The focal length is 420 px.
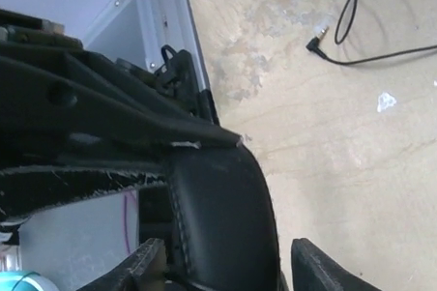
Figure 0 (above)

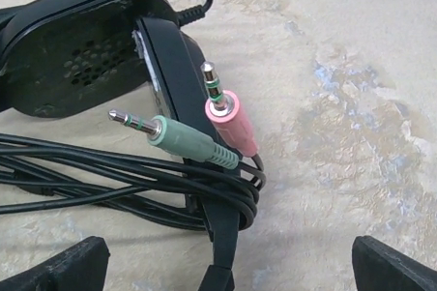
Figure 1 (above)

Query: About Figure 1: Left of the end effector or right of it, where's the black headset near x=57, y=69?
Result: left
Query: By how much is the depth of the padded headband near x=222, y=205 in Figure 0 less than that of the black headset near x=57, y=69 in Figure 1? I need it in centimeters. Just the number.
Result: 4.9
